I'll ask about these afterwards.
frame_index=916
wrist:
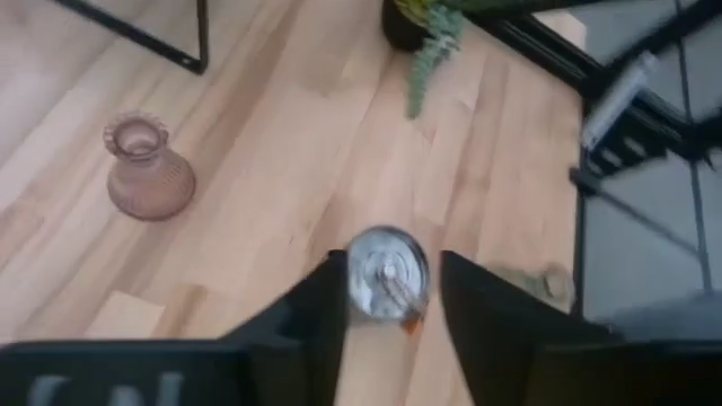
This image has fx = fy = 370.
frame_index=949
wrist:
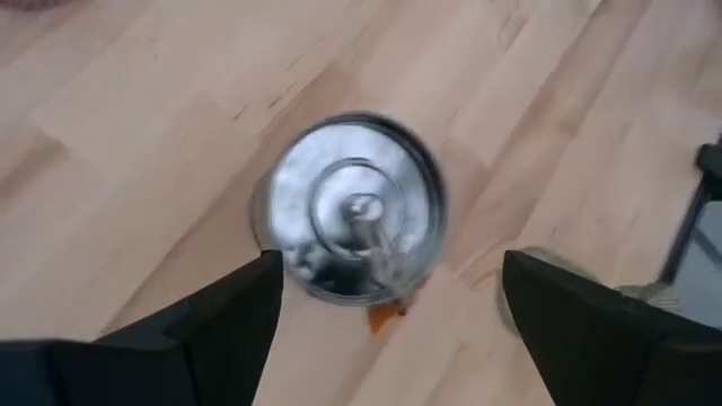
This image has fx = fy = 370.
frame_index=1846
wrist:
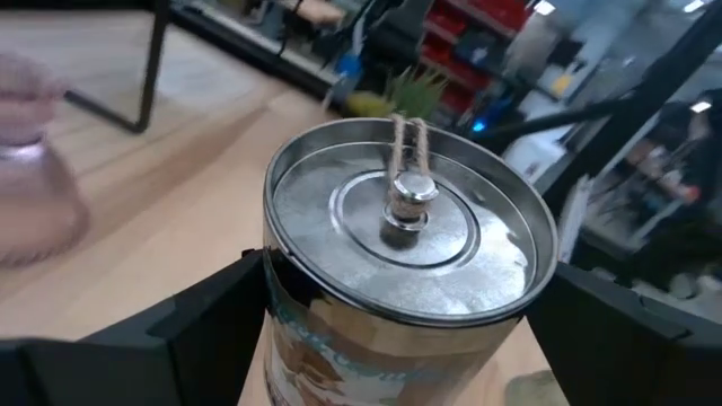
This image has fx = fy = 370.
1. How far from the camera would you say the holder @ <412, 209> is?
9 centimetres
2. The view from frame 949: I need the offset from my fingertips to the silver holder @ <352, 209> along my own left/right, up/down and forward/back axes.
left by 1 centimetre; up by 1 centimetre; forward by 4 centimetres
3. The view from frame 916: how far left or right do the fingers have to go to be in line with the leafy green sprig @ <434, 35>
right by 8 centimetres
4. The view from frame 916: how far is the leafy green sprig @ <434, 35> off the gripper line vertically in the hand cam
up by 10 centimetres
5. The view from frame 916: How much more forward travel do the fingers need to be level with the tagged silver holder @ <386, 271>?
15 centimetres
